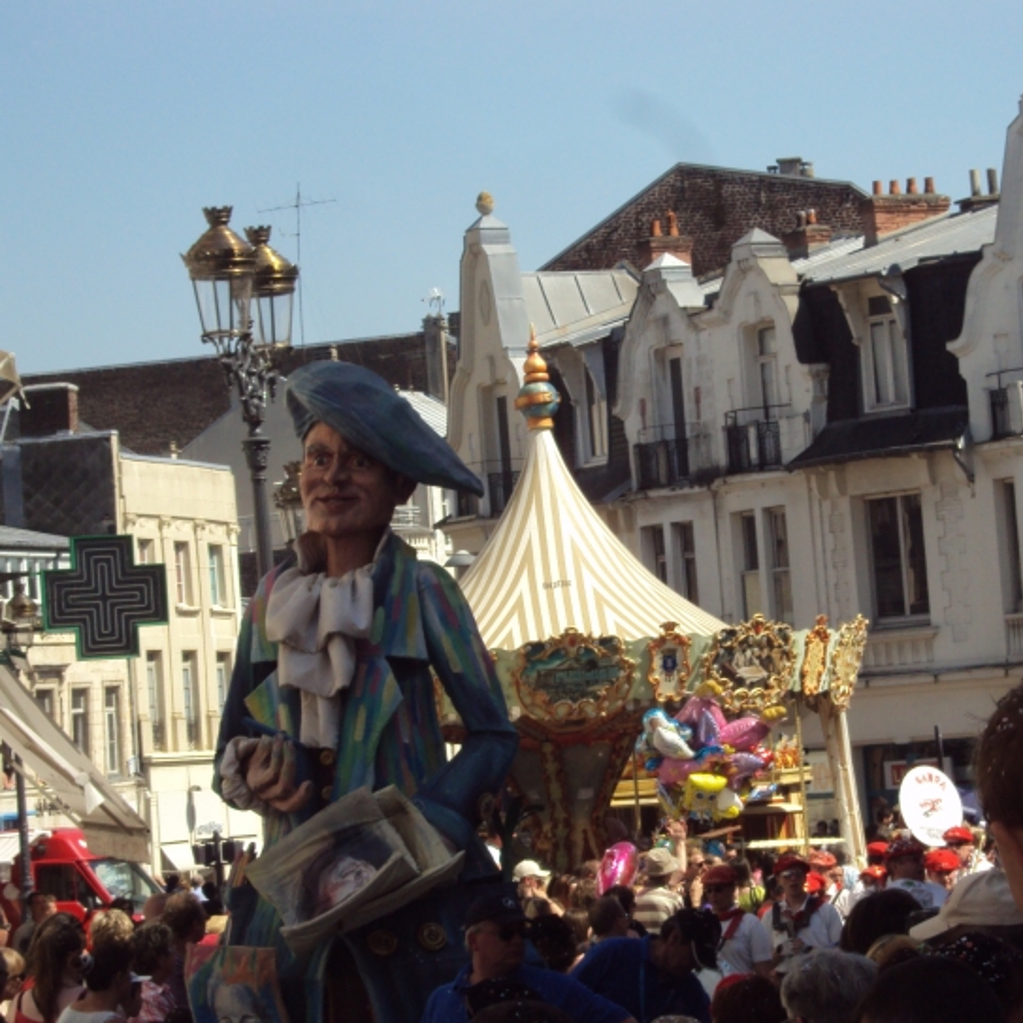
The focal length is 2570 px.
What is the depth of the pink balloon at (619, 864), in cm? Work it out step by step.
Edges: (632, 842), (599, 894)
Physical size ≈ 43.6 cm
Size in the image = sqrt((632 - 599)^2 + (894 - 842)^2) = 62 px
Distance = focal length * physical size / size in the image = 2570 * 43.6 / 62 = 1807.3 cm
